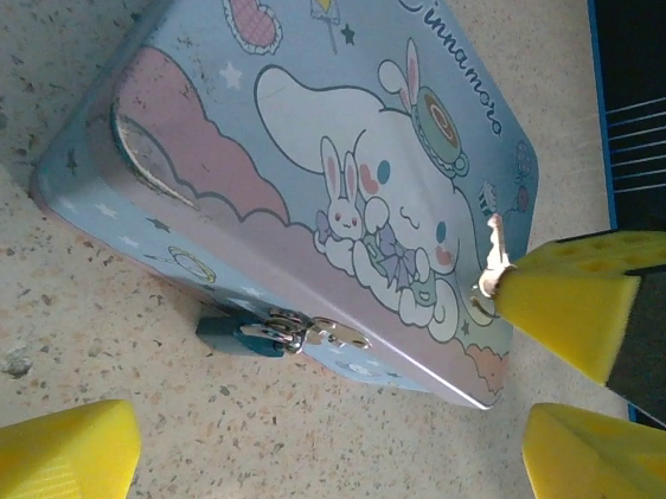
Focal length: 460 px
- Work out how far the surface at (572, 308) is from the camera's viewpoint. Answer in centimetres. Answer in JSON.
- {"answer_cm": 14.3}
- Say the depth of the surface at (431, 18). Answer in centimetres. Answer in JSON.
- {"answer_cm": 16.5}
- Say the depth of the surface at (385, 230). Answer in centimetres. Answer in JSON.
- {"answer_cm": 13.8}
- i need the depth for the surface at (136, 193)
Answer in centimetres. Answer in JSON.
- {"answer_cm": 9.1}
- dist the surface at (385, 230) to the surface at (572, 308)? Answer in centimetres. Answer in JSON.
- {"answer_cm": 6.3}
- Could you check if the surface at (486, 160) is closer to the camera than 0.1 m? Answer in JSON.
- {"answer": false}
